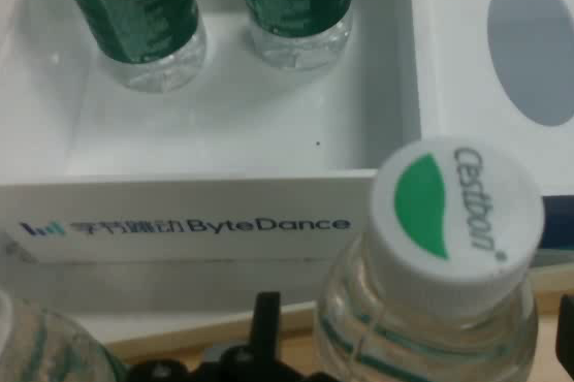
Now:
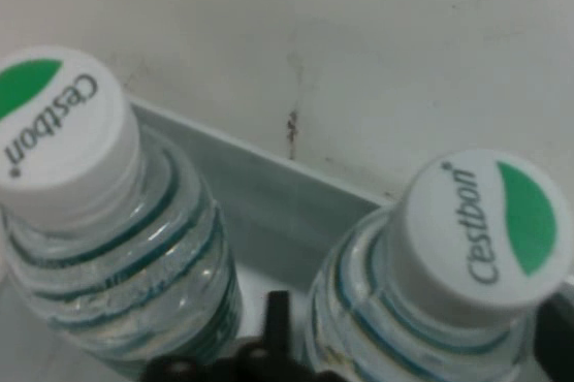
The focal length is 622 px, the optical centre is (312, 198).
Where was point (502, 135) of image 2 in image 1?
out of view
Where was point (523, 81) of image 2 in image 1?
out of view
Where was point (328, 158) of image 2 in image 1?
out of view
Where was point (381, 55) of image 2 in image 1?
out of view
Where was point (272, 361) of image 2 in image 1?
on the gripper
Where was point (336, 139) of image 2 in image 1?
out of view
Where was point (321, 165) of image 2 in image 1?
out of view
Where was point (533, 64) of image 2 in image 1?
out of view
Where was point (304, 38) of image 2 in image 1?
out of view
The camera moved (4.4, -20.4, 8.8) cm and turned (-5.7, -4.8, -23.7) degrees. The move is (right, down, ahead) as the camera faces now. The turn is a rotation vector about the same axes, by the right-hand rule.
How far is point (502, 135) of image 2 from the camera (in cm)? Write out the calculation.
In image 1: out of view, so can't triangulate
Depth by eye ≈ 34.1 cm
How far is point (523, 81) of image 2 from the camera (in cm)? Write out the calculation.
In image 1: out of view, so can't triangulate
Depth by eye ≈ 35.7 cm
